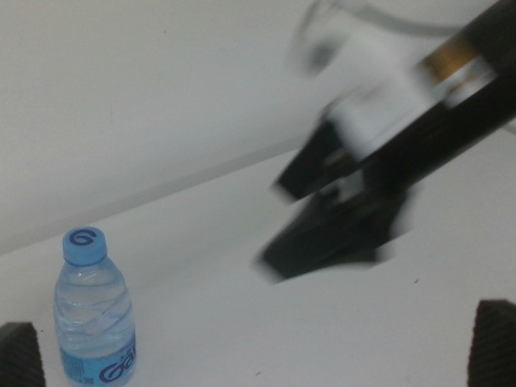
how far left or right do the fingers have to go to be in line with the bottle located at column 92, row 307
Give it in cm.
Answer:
11.5 to the left
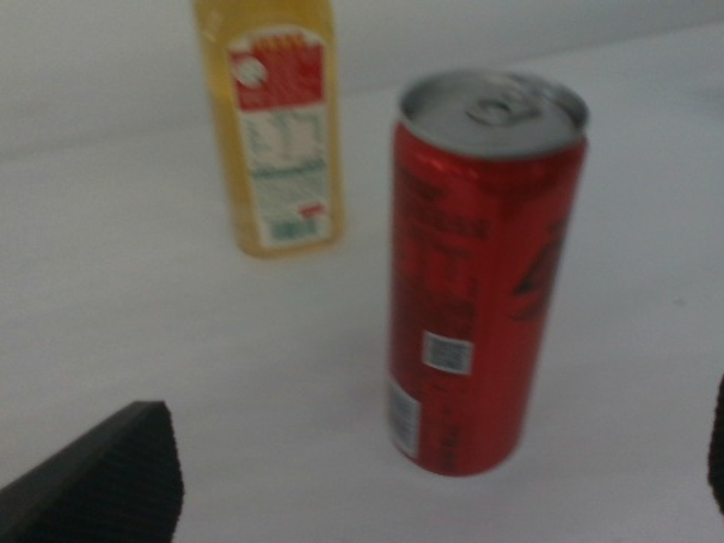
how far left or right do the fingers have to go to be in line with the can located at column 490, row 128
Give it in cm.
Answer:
1.7 to the right
